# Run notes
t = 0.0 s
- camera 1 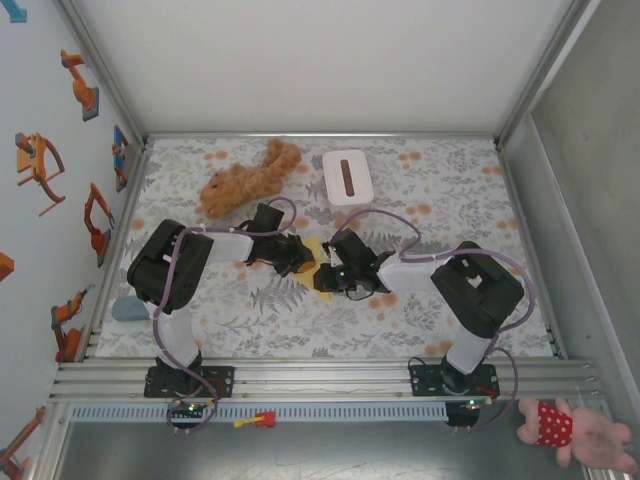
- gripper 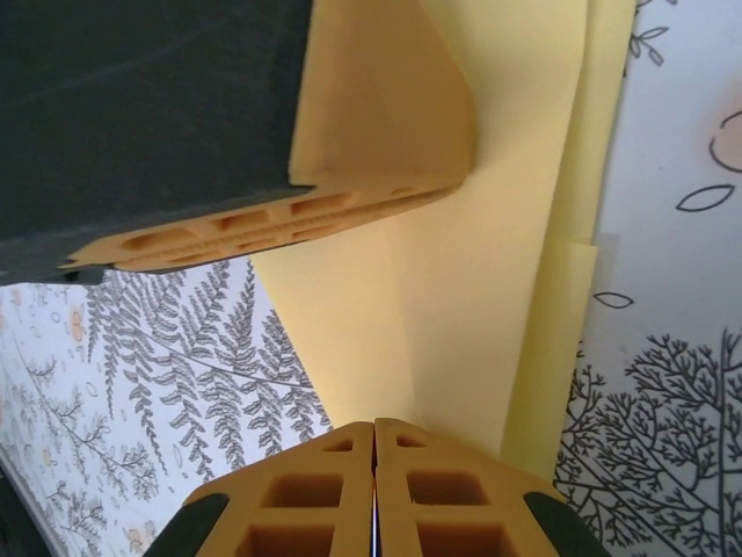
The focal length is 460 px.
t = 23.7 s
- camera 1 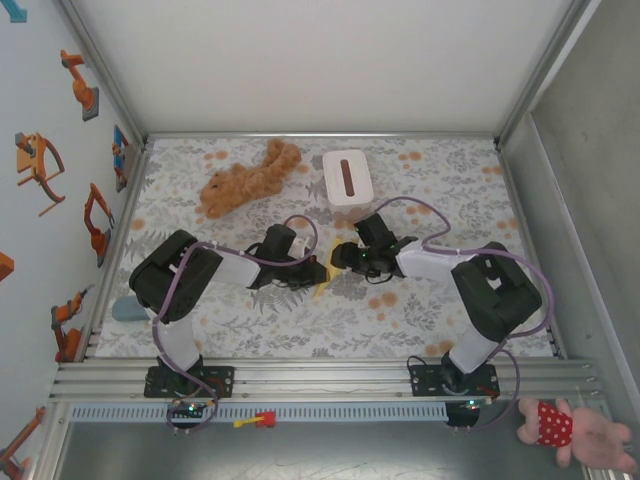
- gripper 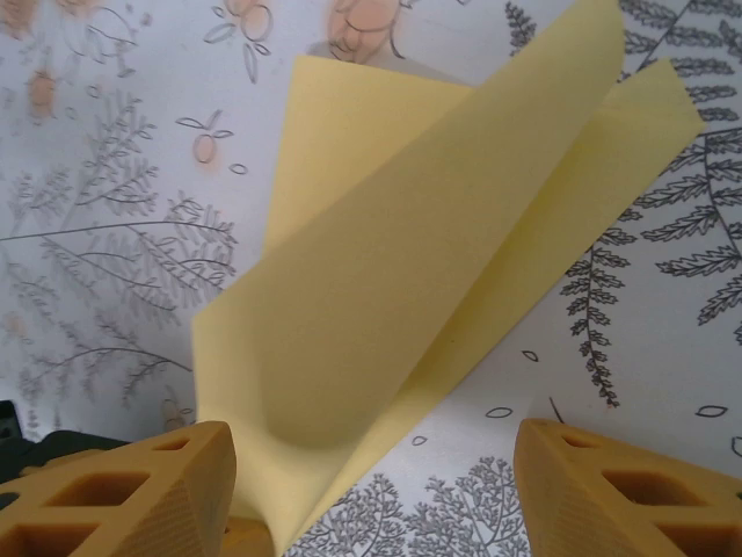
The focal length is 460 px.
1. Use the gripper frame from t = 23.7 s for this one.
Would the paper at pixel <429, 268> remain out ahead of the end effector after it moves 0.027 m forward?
no
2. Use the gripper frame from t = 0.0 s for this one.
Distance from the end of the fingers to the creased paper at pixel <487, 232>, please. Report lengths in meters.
My estimate: 0.048 m.
